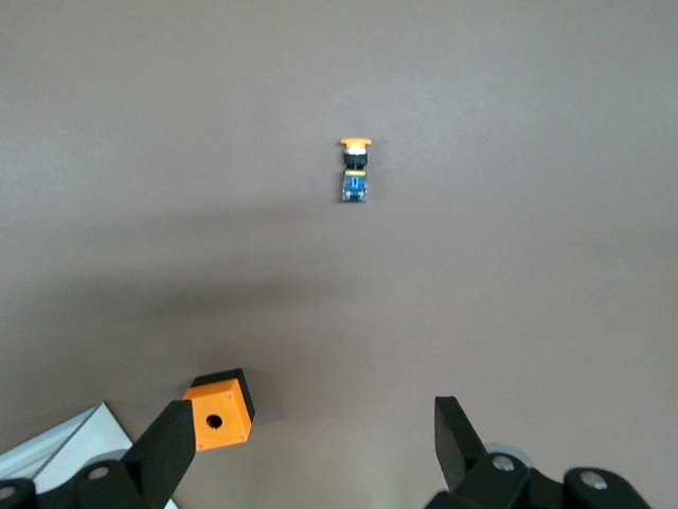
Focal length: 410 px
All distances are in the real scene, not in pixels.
What distance is there between the spot at (584, 160) and the spot at (592, 173)? A rough figure will do.
approximately 21 millimetres
What's the camera's distance to the spot at (584, 160)? A rough figure will do.
approximately 530 millimetres
How far back from the lens is the spot at (586, 415)? A rough figure will do.
approximately 615 millimetres
